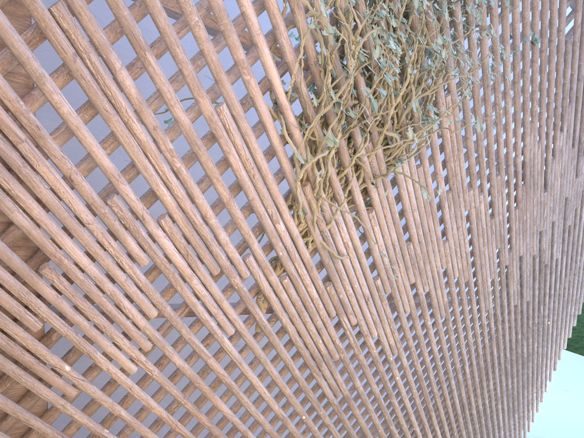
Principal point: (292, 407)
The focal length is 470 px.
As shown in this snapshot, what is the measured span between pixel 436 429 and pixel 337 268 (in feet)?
5.49

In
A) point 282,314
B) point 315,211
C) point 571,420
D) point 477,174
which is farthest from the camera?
point 571,420

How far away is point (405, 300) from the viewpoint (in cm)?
223

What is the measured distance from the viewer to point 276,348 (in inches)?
69.7

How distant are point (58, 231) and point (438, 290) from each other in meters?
1.84

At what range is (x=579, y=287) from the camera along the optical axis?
3980 millimetres

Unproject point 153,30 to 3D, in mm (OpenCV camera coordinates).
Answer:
(-684, -1856, 2310)

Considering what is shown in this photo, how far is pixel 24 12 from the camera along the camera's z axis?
97 cm

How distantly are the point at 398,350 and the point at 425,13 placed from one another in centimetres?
132

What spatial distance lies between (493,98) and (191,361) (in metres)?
3.91

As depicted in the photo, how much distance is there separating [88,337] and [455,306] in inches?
78.6

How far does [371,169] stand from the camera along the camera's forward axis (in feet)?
5.69

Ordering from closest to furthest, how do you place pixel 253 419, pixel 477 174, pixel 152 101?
1. pixel 152 101
2. pixel 477 174
3. pixel 253 419

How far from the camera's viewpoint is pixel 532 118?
238 centimetres

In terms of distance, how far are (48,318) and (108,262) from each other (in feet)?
0.68

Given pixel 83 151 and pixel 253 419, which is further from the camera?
pixel 253 419

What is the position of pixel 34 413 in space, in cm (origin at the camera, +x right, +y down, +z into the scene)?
(-73, 2, 133)

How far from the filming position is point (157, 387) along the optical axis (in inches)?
125

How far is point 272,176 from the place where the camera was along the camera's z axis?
145 centimetres

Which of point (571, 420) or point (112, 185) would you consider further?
point (571, 420)

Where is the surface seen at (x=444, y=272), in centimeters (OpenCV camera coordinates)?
(82, -72, 251)

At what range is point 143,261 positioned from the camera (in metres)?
1.27

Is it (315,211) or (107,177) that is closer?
(107,177)
